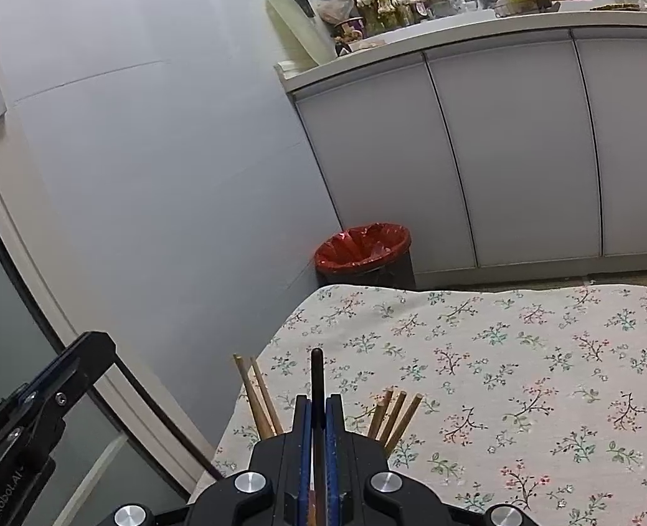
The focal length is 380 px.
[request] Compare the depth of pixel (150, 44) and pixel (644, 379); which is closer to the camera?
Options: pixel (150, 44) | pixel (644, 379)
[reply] pixel (644, 379)
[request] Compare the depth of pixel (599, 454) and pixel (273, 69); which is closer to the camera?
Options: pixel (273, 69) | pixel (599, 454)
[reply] pixel (599, 454)
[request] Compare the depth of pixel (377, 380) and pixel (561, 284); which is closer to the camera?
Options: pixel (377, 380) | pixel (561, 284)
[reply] pixel (377, 380)
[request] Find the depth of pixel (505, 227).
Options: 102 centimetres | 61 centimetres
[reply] 102 centimetres
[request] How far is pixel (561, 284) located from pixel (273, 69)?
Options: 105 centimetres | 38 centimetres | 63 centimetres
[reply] 105 centimetres
